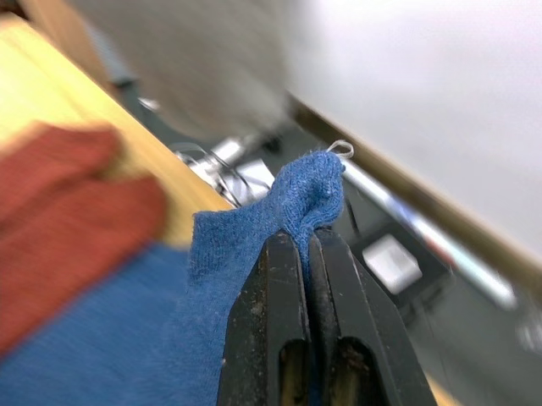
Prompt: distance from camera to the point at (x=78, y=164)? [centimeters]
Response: around 26.3 cm

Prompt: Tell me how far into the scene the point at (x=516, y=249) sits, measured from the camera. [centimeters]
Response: around 83.2 cm

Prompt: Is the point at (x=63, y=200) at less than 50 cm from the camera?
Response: yes

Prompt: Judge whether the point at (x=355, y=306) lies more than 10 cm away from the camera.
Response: no

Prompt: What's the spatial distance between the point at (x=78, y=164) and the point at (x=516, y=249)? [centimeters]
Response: around 97.9 cm

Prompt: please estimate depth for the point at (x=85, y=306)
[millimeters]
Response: around 184 mm

